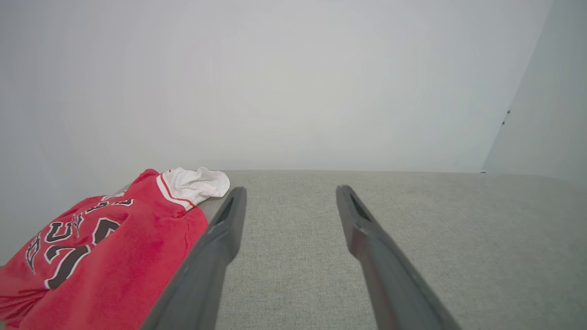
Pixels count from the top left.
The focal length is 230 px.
What's the z-distance of point column 499, row 282 from the camera, in millimeters? Roughly is fine. 239
is point column 494, row 304 closer than 500 millimeters to the camera
Answer yes or no. Yes.
What's the distance to point column 47, row 265 from the camera position, in millimeters? Roughly is fine. 221
Point column 472, row 319 is how far from the camera, in millimeters? Roughly is fine. 208
Along the viewing direction, how far away is point column 57, row 250, in millimeters? Roughly is fine. 233
Estimate the camera's range to point column 511, row 271. In millimeters, please. Roughly is fine. 251
Estimate how far from the lens point column 479, row 22 is. In millimeters, please. Roughly is fine. 538
